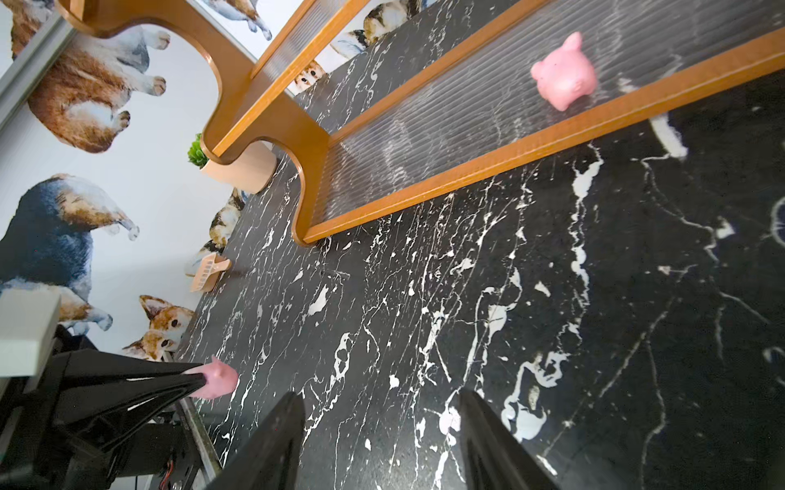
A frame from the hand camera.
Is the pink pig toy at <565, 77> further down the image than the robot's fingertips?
no
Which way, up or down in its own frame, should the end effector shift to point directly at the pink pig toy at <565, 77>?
up
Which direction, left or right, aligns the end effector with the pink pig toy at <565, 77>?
right
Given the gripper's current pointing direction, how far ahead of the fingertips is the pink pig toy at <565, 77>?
15.5 centimeters
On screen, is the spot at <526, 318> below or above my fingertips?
above
